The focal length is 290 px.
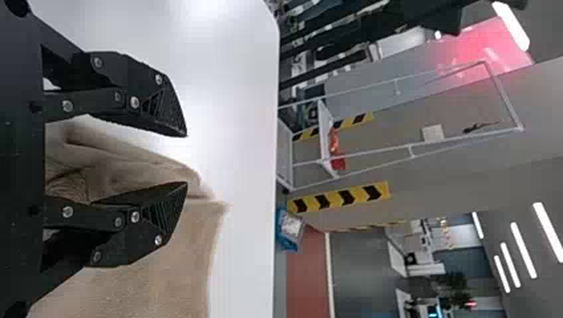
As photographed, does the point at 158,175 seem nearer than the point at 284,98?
Yes

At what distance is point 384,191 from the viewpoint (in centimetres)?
200.5

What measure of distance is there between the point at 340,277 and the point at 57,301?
3282 mm

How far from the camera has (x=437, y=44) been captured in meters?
2.330

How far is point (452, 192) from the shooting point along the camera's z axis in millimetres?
1986

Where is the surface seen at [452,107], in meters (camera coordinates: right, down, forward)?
(1.166, -0.350, 2.009)

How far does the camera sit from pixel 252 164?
47.8 centimetres

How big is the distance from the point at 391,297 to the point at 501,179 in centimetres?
415.3

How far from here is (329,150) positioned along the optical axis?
2.055m

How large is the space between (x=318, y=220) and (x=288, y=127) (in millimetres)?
852

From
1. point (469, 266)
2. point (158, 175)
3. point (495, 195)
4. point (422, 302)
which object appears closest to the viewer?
point (158, 175)

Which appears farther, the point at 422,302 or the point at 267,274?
the point at 422,302

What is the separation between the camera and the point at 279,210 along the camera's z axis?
6.876 feet

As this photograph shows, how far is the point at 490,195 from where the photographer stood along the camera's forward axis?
2.038 m

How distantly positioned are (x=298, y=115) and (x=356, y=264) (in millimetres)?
2262

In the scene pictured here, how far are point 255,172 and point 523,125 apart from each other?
6.436 feet

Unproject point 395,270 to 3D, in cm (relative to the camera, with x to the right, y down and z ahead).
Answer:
(234.6, 243.8, 616.3)

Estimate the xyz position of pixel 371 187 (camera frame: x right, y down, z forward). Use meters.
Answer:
(0.604, 0.211, 2.042)

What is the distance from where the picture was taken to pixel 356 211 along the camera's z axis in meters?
2.297

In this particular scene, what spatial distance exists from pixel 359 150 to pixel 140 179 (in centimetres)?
208.6

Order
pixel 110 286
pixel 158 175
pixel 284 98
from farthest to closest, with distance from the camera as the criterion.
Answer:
pixel 284 98 > pixel 158 175 > pixel 110 286

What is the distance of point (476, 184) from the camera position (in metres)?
1.875
